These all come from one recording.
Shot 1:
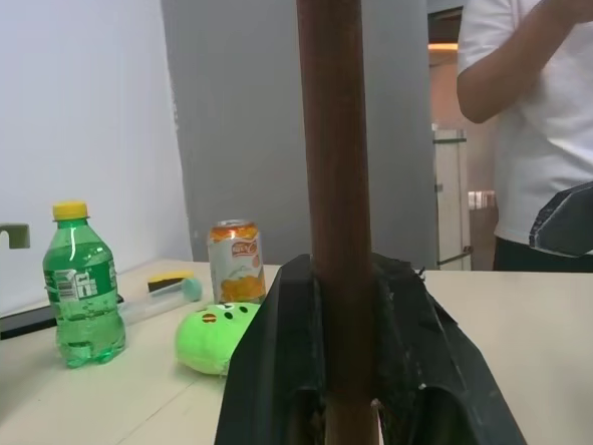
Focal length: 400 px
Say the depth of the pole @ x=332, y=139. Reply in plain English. Approximately 70 mm.
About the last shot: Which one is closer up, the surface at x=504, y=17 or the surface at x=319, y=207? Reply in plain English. The surface at x=319, y=207 is nearer.
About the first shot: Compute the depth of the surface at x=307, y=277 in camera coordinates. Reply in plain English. I'd estimate 78 mm.
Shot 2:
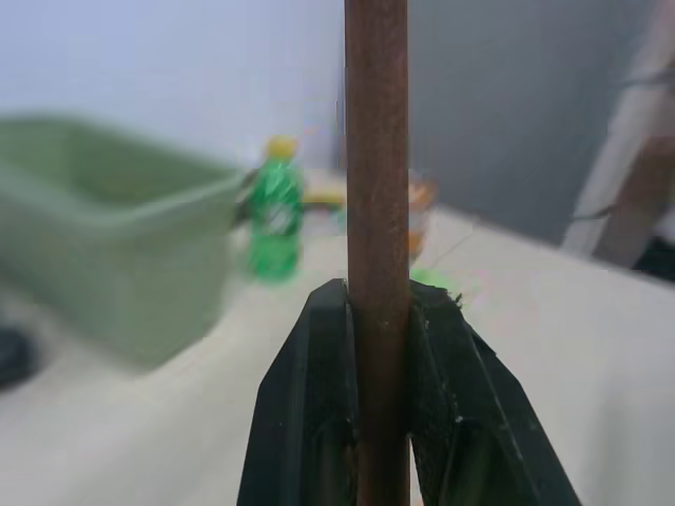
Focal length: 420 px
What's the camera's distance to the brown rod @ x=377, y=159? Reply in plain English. Roughly 72 mm.
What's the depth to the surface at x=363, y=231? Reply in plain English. 75 mm, roughly.
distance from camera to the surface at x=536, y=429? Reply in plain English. Its depth is about 58 mm.
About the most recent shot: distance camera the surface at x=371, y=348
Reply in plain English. 79 mm or so.
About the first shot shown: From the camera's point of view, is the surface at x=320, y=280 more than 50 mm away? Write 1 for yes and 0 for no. 1
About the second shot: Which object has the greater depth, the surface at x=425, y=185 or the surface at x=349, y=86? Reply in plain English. The surface at x=425, y=185 is the farther one.
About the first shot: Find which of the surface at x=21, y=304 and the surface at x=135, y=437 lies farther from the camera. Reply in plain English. The surface at x=21, y=304 is the more distant one.
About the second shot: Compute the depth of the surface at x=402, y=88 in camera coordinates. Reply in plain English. 72 mm from the camera.
